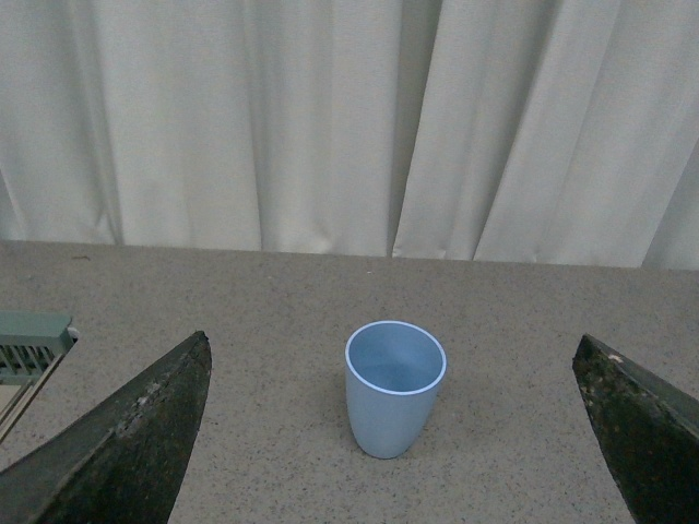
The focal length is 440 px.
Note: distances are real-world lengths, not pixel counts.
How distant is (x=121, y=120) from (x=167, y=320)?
0.264 meters

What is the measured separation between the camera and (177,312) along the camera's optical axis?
20.84 inches

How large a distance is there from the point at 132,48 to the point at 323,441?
19.31 inches

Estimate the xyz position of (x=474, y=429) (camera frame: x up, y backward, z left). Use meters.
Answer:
(-0.153, -0.411, -0.119)

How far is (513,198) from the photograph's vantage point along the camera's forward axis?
60.6 cm

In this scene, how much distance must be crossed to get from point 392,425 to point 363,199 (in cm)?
35.7

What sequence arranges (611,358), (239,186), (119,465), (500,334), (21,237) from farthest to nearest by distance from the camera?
(21,237) → (239,186) → (500,334) → (611,358) → (119,465)

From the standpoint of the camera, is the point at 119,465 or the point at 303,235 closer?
the point at 119,465

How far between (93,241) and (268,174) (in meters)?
0.297

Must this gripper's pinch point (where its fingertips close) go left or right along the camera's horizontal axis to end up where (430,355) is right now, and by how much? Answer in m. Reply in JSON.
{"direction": "right", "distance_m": 0.058}

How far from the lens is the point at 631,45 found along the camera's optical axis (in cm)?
51.8

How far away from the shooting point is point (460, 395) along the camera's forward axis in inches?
17.52

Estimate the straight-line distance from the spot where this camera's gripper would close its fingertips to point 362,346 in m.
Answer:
0.270

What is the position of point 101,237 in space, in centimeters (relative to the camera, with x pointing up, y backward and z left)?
(4.8, -66.0, 37.8)

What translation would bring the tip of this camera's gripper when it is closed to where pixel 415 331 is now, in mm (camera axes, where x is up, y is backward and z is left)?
(-35, -267, -46)

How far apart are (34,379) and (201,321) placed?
0.565 feet

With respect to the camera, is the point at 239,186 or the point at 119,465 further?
the point at 239,186

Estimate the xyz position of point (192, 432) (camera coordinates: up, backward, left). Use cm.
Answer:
(-3.4, -9.1, 3.3)

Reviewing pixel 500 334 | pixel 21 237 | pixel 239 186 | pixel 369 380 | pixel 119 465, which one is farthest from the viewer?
pixel 21 237

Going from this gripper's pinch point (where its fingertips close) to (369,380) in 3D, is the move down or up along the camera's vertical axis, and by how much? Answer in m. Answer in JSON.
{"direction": "down", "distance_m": 0.083}

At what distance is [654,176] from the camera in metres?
0.594

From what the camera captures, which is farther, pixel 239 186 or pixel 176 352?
pixel 239 186

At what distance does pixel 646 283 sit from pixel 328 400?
529mm

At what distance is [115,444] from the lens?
0.066m

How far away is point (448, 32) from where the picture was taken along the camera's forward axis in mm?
493

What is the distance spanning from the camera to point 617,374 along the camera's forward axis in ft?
0.278

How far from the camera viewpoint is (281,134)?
0.572 metres
